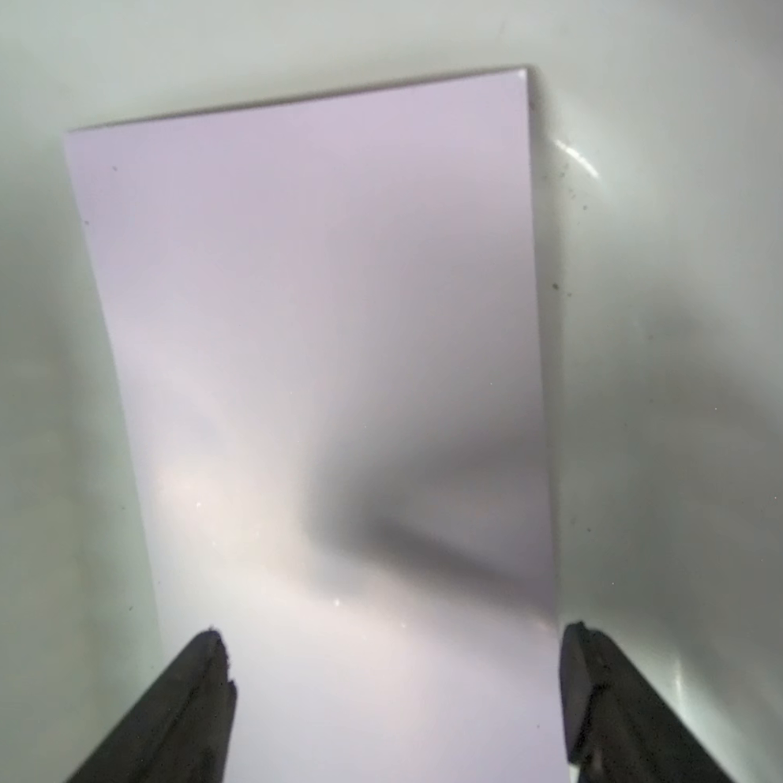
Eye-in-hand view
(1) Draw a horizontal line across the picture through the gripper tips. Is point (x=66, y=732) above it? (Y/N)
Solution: N.
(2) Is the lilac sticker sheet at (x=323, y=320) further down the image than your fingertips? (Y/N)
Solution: N.
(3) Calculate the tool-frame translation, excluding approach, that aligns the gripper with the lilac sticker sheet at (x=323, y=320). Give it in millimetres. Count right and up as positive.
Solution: -16, 42
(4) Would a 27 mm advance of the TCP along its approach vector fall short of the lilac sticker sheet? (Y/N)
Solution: Y.
